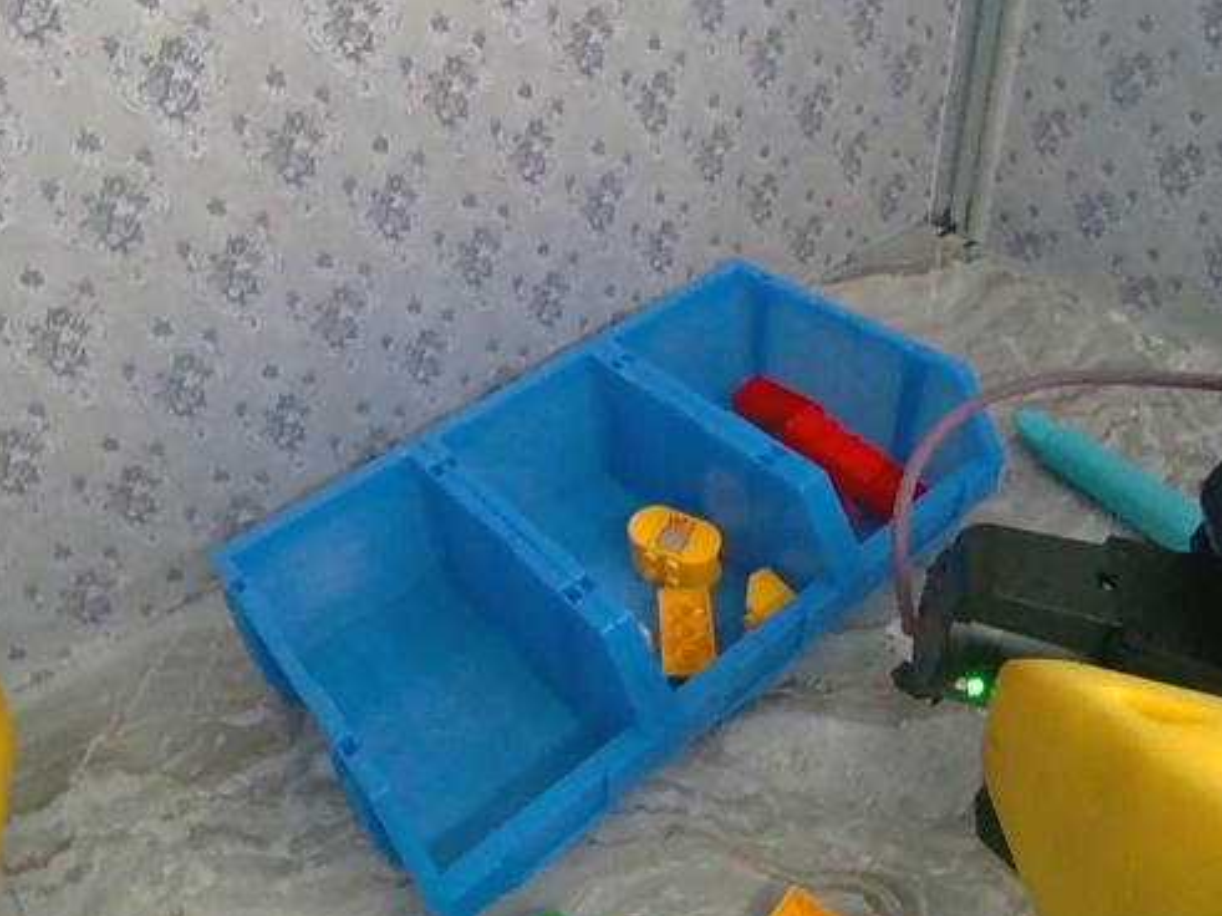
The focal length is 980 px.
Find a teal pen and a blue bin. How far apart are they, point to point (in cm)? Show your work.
Teal pen: pixel (1138, 496), depth ≈ 63.3 cm
Blue bin: pixel (451, 608), depth ≈ 67.1 cm
Offset in the image plane ≈ 45.8 cm
Depth offset = 67.1 − 63.3 = 3.8 cm
Distance = √(offset in the image plane² + depth offset²) = √(45.8² + 3.8²) = 46.0 cm
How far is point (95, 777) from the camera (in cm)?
61.2
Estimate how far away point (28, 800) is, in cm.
60.6
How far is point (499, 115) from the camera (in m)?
0.689
